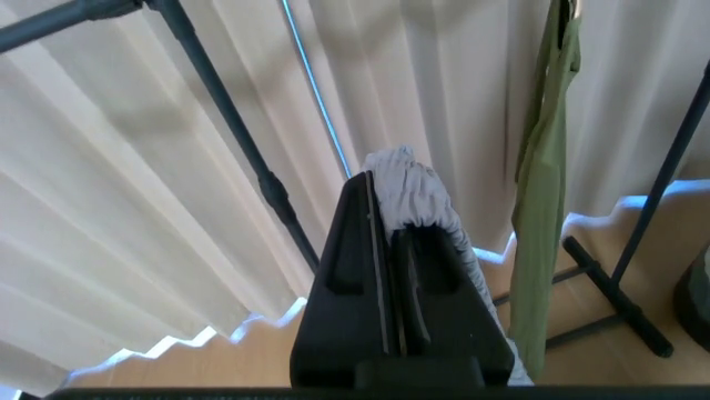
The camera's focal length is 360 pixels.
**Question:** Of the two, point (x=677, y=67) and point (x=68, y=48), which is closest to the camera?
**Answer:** Point (x=68, y=48).

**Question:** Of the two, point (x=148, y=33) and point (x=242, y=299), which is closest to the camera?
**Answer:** Point (x=148, y=33).

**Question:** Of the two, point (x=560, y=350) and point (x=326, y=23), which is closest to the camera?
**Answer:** Point (x=326, y=23).

